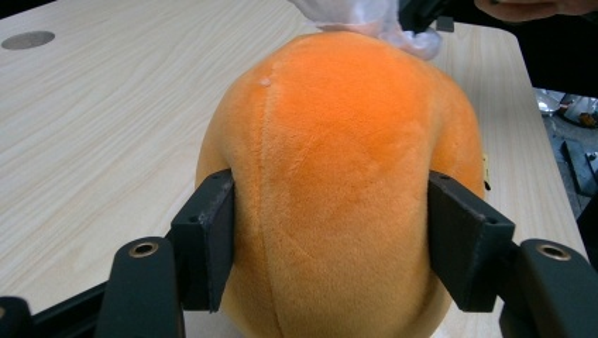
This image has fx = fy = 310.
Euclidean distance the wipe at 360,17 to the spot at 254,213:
0.101 m
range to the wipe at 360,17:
0.132 m
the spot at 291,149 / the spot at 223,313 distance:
0.095 m
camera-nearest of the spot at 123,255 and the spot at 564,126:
the spot at 123,255
